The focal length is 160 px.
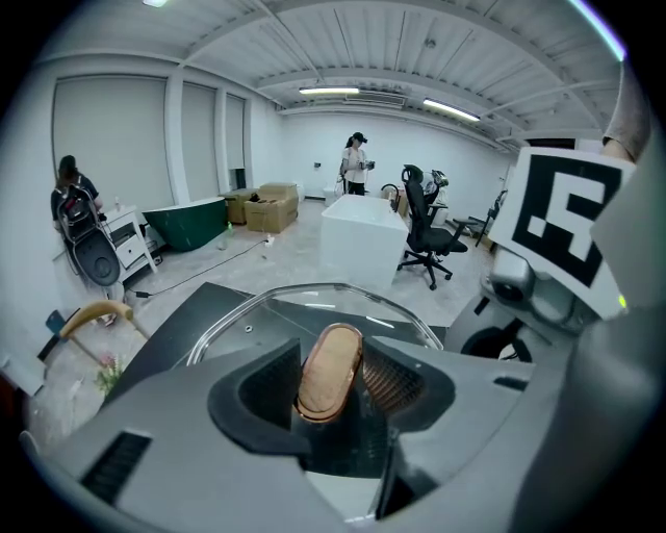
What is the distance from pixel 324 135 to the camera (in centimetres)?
367.0

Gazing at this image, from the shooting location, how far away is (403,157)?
3525 mm

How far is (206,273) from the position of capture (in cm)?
140.3

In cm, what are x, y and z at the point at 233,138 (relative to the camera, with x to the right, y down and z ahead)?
(-211.1, -270.8, 251.8)

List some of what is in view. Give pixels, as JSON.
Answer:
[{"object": "wooden knob", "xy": [333, 359]}, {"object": "glass pot lid", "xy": [261, 313]}]

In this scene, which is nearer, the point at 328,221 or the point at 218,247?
the point at 328,221

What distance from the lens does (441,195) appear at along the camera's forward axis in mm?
3664

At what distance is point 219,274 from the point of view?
140.8cm

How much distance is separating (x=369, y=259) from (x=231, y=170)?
3.694 meters

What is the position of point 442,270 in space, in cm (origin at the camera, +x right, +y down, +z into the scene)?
(134.5, 7.7, 165.4)

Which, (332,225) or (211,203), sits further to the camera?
(211,203)

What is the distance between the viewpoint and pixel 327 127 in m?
3.535

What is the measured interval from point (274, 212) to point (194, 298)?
2.193 metres

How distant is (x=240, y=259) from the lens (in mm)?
1662

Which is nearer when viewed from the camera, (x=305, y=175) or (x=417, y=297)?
(x=417, y=297)

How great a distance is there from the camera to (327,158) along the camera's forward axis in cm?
400.3

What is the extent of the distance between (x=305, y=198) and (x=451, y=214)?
452.3 centimetres

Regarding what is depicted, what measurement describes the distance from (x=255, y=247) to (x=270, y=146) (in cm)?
338.3
